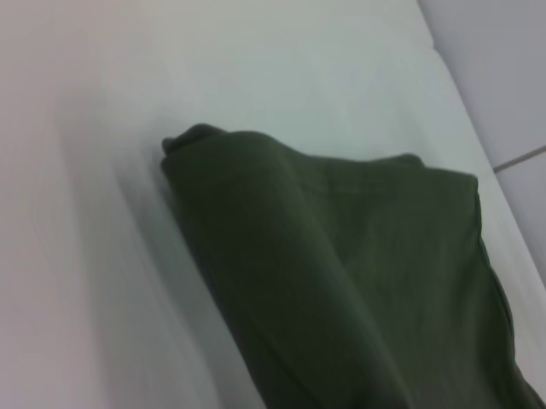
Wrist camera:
The actual distance between pixel x=428, y=130 and pixel x=355, y=158 is close to 198 mm.
The estimated depth of pixel x=538, y=279 from the camera is 628 mm.
Pixel x=428, y=130 is farther from the camera than pixel x=355, y=158 by 164 mm.
The camera is separated from pixel x=376, y=120 by 429 mm.
The additional distance from the camera to pixel x=518, y=142, beyond pixel x=367, y=99, is 229 mm.
The estimated depth of pixel x=130, y=35 from the camera is 233 mm.
The straight-line distance between pixel x=130, y=35 and pixel x=367, y=99 is 246 mm.
